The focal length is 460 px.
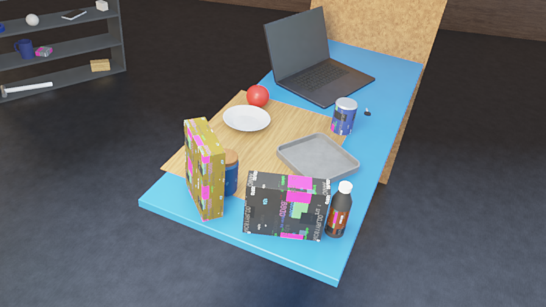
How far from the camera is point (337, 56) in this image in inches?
80.24

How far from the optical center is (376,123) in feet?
5.32

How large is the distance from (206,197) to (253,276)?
914 millimetres

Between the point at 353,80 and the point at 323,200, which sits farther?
the point at 353,80

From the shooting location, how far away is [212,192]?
1.11 m

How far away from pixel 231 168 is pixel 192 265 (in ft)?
2.97

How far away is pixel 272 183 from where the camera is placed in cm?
106.6

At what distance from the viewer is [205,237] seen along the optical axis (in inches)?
81.34

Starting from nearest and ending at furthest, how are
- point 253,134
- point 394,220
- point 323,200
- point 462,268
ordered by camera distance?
point 323,200, point 253,134, point 462,268, point 394,220

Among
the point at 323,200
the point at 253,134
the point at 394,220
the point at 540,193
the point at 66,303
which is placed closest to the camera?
the point at 323,200

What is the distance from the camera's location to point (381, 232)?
7.224ft

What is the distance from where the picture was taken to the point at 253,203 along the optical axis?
1.08m

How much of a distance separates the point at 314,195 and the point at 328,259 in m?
0.17

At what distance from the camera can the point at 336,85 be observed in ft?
5.88

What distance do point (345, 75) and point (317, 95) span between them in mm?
226

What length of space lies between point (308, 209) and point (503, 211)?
175.8 cm

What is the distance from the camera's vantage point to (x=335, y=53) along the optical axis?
2.06 metres

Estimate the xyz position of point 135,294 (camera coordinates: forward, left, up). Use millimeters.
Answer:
(1800, 543, -557)

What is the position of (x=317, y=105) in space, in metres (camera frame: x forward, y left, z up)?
(1.671, -0.164, 0.175)

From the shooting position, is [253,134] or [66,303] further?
[66,303]

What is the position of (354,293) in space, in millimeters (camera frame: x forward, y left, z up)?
(1903, -340, -587)

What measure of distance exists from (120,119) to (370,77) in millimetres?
1574

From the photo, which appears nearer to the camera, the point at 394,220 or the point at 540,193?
the point at 394,220
